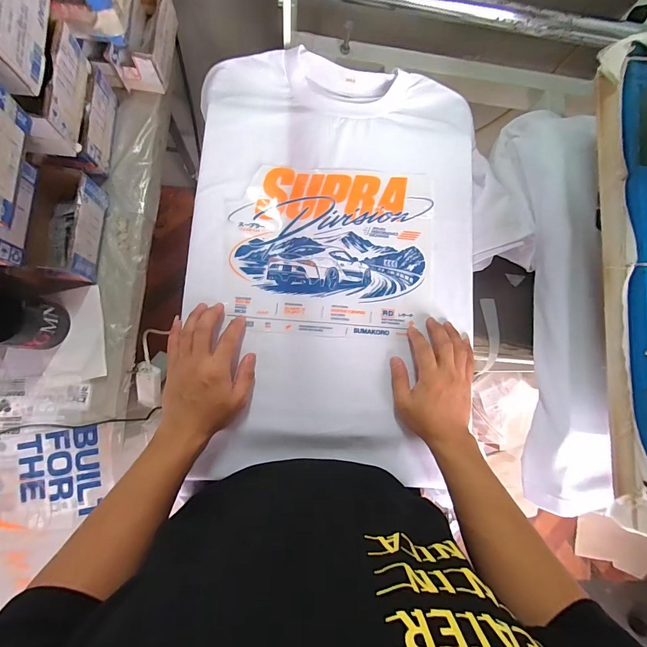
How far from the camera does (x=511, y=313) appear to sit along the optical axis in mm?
606

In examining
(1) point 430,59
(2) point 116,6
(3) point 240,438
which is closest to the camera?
(3) point 240,438

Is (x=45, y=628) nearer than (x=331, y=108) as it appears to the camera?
Yes

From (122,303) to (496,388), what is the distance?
1.292 metres

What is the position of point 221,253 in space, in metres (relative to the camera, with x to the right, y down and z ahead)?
(-0.140, -0.096, 0.467)

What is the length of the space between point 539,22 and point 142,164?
676mm

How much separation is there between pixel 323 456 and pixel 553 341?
0.393m

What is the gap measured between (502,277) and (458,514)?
405 mm

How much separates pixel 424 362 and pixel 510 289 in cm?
28.4

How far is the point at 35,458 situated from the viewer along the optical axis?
521 mm

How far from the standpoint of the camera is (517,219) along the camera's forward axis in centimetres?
56.4

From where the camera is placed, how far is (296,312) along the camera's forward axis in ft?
1.535

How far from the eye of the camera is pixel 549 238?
22.01 inches

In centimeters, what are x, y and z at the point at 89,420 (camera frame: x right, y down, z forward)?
(-36.8, 15.2, 53.5)

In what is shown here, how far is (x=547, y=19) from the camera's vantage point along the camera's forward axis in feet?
1.704

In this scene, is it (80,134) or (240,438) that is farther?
(80,134)

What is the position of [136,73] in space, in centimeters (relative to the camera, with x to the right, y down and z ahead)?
(-31.8, -42.5, 58.4)

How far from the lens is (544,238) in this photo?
57.0cm

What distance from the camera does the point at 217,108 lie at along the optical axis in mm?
502

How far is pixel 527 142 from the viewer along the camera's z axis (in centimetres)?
59.4

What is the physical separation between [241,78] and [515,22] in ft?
1.400

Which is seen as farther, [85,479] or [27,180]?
[85,479]

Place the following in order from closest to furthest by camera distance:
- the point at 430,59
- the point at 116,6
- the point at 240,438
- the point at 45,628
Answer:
the point at 45,628
the point at 240,438
the point at 116,6
the point at 430,59
